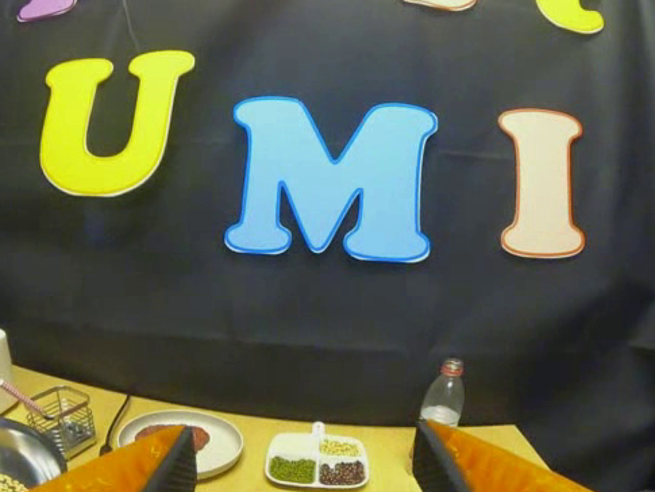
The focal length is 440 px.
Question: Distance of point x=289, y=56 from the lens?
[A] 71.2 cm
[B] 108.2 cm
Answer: A

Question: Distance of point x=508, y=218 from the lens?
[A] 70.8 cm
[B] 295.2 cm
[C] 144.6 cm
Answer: A

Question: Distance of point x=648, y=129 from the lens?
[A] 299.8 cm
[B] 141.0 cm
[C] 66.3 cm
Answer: C

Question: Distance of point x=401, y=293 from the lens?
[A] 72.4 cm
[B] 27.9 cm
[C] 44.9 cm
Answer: A

